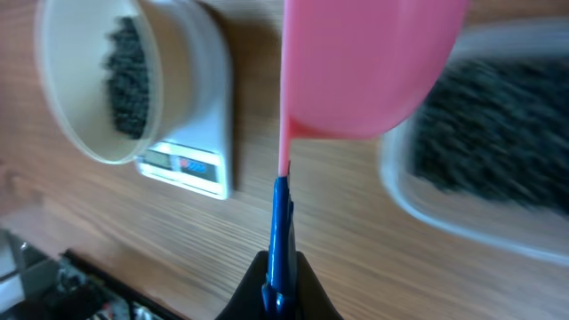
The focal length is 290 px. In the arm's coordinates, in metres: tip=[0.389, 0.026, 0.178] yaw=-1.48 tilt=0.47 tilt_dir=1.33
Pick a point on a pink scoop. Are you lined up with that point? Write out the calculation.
Pink scoop: at (368, 47)
Spot straight below the gripper: (373, 145)
Offset right in the image: about 0.018 m
Offset up in the image: about 0.069 m
Image right, in the arm's axes = (cos(yaw), sin(yaw)) = (cos(-1.48), sin(-1.48)) = (0.091, -0.996)
Image up, in the arm's axes = (-sin(yaw), cos(yaw)) = (0.996, 0.091)
Move = offset right * image right + offset up * image up = 0.018 * (0.091, -0.996) + 0.069 * (0.996, 0.091) = (0.070, -0.012) m
Target = tip + move = (0.389, 0.026) + (0.070, -0.012) = (0.459, 0.014) m
Length of the move = sqrt(0.070^2 + (-0.012)^2) = 0.071 m
Lined up (within 0.02 m)? 0.071 >= 0.02, so no
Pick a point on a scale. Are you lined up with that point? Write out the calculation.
Scale: at (187, 161)
Spot straight below the gripper: (373, 145)
Offset right in the image: about -0.211 m
Offset up in the image: about -0.039 m
Image right, in the arm's axes = (cos(yaw), sin(yaw)) = (cos(-1.48), sin(-1.48)) = (0.091, -0.996)
Image up, in the arm's axes = (-sin(yaw), cos(yaw)) = (0.996, 0.091)
Move = offset right * image right + offset up * image up = -0.211 * (0.091, -0.996) + (-0.039) * (0.996, 0.091) = (-0.058, 0.207) m
Target = tip + move = (0.389, 0.026) + (-0.058, 0.207) = (0.331, 0.233) m
Length of the move = sqrt((-0.058)^2 + 0.207^2) = 0.215 m
Lined up (within 0.02 m)? 0.215 >= 0.02, so no
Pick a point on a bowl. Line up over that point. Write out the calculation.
Bowl: at (76, 23)
Spot straight below the gripper: (373, 145)
Offset right in the image: about -0.285 m
Offset up in the image: about 0.110 m
Image right, in the arm's axes = (cos(yaw), sin(yaw)) = (cos(-1.48), sin(-1.48)) = (0.091, -0.996)
Image up, in the arm's axes = (-sin(yaw), cos(yaw)) = (0.996, 0.091)
Move = offset right * image right + offset up * image up = -0.285 * (0.091, -0.996) + 0.110 * (0.996, 0.091) = (0.084, 0.294) m
Target = tip + move = (0.389, 0.026) + (0.084, 0.294) = (0.473, 0.320) m
Length of the move = sqrt(0.084^2 + 0.294^2) = 0.306 m
Already lined up (within 0.02 m)? 0.306 >= 0.02, so no
